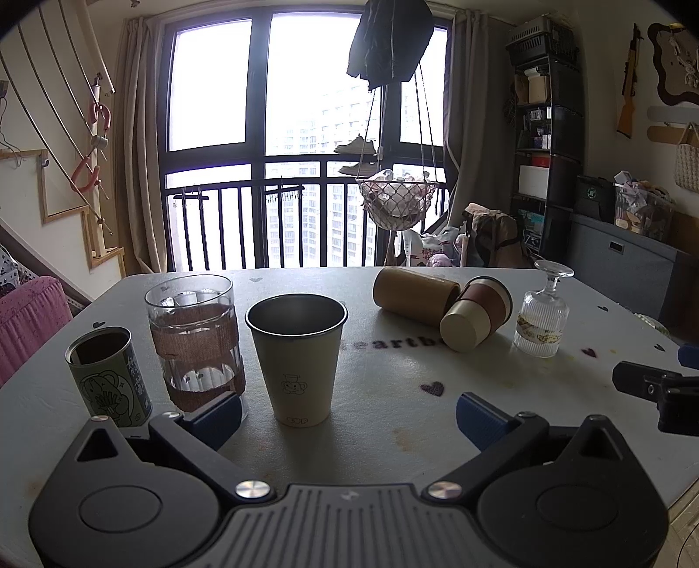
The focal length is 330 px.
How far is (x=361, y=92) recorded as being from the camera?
1700 mm

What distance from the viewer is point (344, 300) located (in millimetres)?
537

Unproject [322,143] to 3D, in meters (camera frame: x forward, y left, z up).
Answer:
(1.819, 0.176, 1.096)

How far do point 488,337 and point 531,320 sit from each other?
0.072m

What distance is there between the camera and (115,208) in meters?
1.544

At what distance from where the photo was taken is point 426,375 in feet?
1.167

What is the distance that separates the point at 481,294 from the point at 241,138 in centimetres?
194.6

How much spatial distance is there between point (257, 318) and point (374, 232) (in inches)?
75.06

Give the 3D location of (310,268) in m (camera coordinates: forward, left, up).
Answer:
(0.692, 0.086, 0.110)

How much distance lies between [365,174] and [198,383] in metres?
1.883

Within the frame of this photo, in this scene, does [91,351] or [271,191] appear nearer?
[91,351]

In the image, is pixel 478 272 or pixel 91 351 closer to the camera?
pixel 91 351

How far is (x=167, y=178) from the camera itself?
1.755 meters

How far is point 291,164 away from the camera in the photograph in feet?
6.019

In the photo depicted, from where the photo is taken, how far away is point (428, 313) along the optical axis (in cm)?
43.3

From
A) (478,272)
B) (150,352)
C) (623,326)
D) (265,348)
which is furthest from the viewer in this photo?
(478,272)

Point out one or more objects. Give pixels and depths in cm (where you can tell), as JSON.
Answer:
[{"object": "ribbed stemmed glass", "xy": [542, 321]}, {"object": "woven sleeve", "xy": [194, 341], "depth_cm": 22.0}, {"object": "green can", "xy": [107, 375], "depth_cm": 21.8}, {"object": "tan cylinder cup", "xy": [415, 295], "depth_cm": 44.5}, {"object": "cream metal cup", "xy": [299, 358], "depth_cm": 23.6}, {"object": "brown-sleeved paper cup", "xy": [475, 315], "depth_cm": 37.9}]

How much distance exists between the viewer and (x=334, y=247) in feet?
6.843
